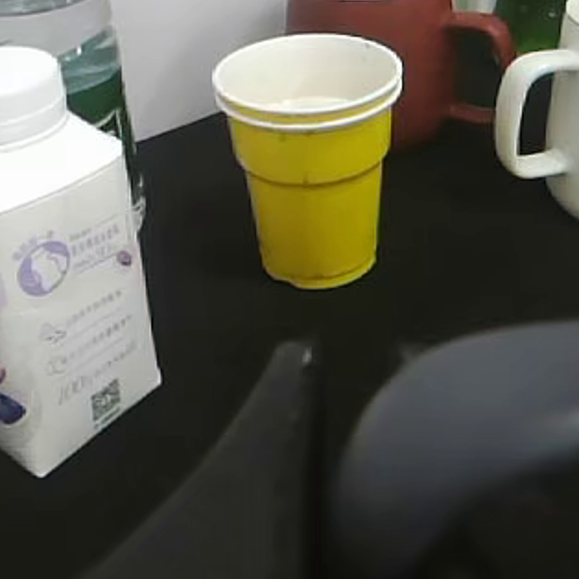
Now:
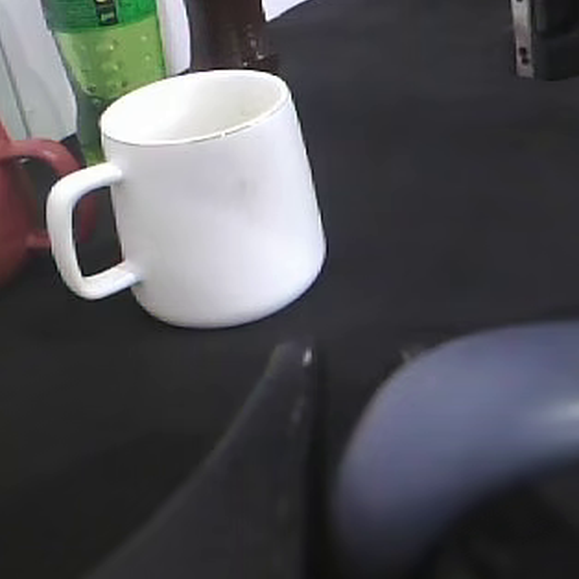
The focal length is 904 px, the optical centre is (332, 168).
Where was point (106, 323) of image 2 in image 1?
[518, 205]
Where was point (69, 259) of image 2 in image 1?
[511, 133]
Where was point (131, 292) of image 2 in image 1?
[547, 181]
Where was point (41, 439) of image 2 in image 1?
[459, 291]
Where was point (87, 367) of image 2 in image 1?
[500, 240]
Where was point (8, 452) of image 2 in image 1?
[429, 293]
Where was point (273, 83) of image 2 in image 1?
out of view
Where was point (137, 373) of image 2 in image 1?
[550, 258]
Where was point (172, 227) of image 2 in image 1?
out of view
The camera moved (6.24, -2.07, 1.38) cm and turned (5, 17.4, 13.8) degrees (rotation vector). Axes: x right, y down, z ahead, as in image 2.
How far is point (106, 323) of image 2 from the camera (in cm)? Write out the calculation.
Same point in image 1: (518, 205)
Lens distortion: small
Without the rotation = (518, 205) rotated by (-5, -17.4, -13.8) degrees = (256, 271)
Shift in x = 256 - 106 = 150 px
Pixels from centre = 256 - 332 = -76 px
Depth = (focal length * move right - pixels from centre * move ahead) / shift = (904 * 6.24 - (-76) * 1.38) / 150 = (5640.96 - (-104.88)) / 150 = 5745.84 / 150 = 38.3 cm
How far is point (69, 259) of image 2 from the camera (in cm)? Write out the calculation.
Same point in image 1: (511, 133)
Lens distortion: small
Without the rotation = (511, 133) rotated by (-5, -17.4, -13.8) degrees = (232, 203)
Shift in x = 232 - 69 = 163 px
Pixels from centre = 232 - 332 = -100 px
Depth = (focal length * move right - pixels from centre * move ahead) / shift = (904 * 6.24 - (-100) * 1.38) / 163 = (5640.96 - (-138)) / 163 = 5778.96 / 163 = 35.5 cm
